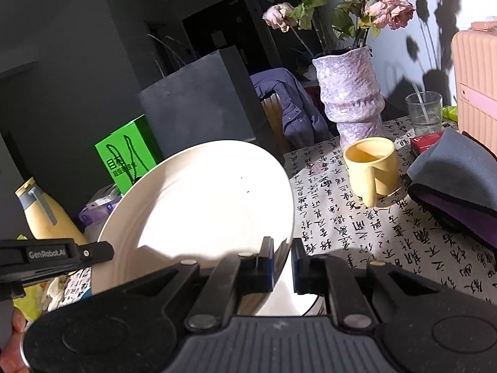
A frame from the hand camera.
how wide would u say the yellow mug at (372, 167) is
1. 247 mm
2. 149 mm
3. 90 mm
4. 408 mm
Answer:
3
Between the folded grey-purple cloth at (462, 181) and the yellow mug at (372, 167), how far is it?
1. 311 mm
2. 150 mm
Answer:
2
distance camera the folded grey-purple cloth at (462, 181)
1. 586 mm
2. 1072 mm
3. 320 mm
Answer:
3
